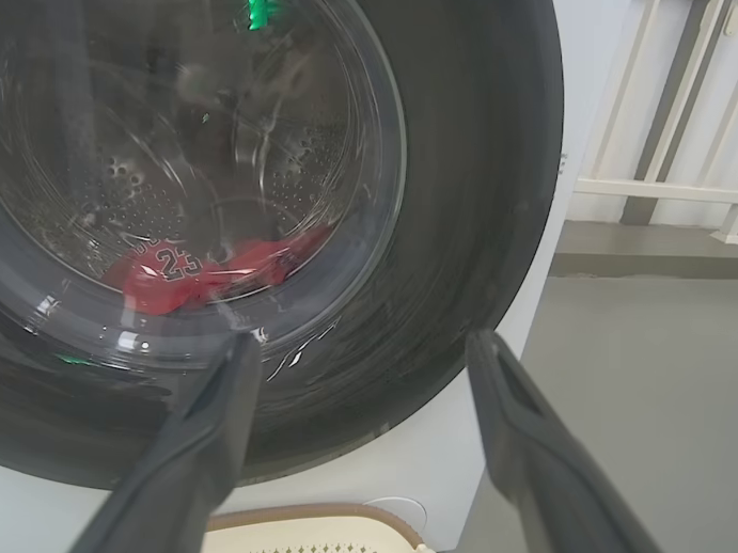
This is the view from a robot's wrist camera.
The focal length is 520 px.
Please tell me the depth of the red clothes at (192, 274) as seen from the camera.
47.6 cm or so.

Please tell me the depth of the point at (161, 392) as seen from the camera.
39.8 cm or so.

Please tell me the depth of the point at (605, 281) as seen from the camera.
154.5 cm or so.

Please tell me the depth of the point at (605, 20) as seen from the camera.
36.9 cm or so.

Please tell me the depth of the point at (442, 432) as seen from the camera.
52.0 cm or so.

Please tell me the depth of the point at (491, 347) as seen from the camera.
9.4 cm or so.

